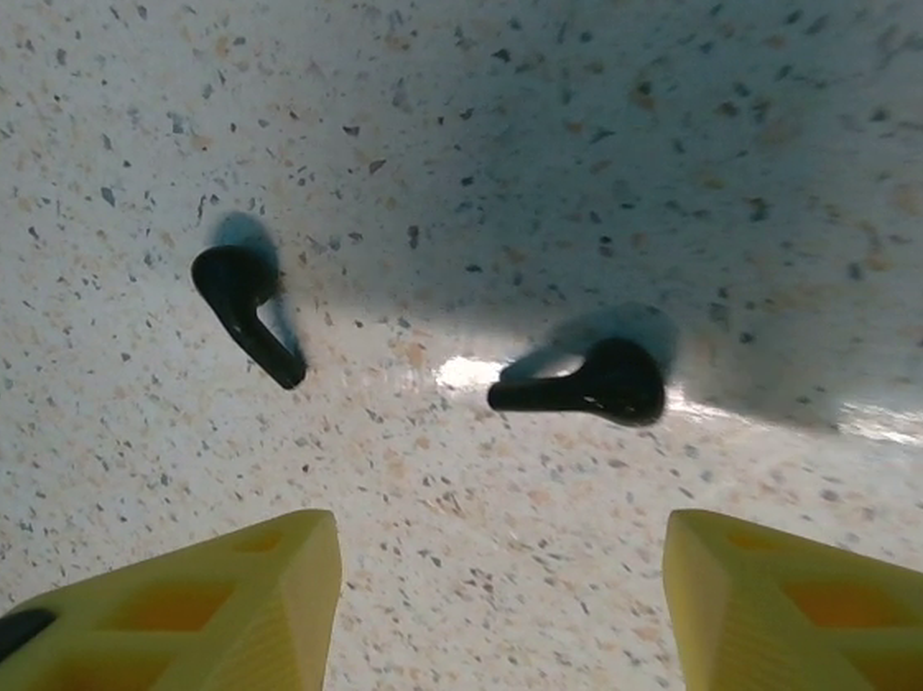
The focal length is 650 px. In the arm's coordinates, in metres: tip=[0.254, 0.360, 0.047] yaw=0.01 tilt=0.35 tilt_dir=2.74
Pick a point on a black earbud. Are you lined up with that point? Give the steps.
Black earbud: pixel (234, 278)
Going straight down, the gripper lands at: (556, 429)
Error right in the image ≈ -0.062 m
Error up in the image ≈ 0.029 m
Image right, in the arm's axes = (cos(yaw), sin(yaw)) = (cos(0.01), sin(0.01)) = (1.000, 0.010)
Image up, in the arm's axes = (-sin(yaw), cos(yaw)) = (-0.010, 1.000)
Move = error right · image right + error up · image up = -0.062 · (1.000, 0.010) + 0.029 · (-0.010, 1.000) = (-0.062, 0.028) m
New position = tip + move = (0.254, 0.360) + (-0.062, 0.028) = (0.192, 0.388) m
Distance to move = √((-0.062)² + 0.028²) = 0.068 m
Lined up (within 0.02 m)? 0.068 ≥ 0.02, so no
